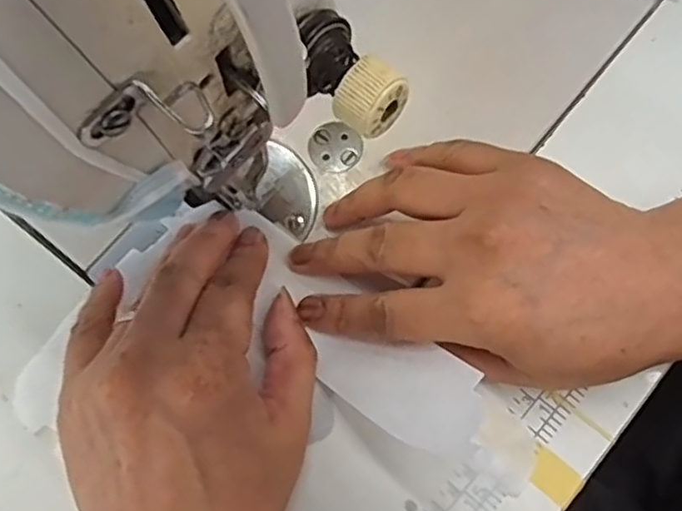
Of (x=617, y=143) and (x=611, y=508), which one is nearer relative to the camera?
(x=617, y=143)

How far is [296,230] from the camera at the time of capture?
1.010 feet

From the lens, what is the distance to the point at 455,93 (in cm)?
35.9

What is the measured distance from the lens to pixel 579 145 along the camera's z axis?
0.297m

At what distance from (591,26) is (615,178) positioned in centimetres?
8.8

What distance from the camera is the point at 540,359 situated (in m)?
0.230

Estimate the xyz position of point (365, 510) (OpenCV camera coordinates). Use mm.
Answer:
(11, 105, 265)

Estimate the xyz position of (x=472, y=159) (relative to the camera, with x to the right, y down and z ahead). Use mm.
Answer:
(54, -38, 262)

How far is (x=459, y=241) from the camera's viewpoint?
23.9cm

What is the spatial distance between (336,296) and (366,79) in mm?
125

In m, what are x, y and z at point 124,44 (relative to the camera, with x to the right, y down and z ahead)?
(-0.042, -0.042, 0.148)

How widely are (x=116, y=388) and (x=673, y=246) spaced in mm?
201

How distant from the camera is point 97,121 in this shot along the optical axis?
0.503ft

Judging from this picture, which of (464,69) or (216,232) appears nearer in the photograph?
(216,232)

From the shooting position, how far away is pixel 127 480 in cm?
23.1

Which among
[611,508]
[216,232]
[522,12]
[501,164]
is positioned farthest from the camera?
[611,508]

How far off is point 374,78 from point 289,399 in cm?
13.7

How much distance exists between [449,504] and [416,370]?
0.061 m

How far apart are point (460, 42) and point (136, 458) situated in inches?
9.95

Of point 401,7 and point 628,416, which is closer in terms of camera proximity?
point 628,416

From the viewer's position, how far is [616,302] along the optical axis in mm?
225

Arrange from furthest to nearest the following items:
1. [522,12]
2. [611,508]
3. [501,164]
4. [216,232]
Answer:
[611,508] → [522,12] → [216,232] → [501,164]

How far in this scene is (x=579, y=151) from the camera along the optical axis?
0.975 feet
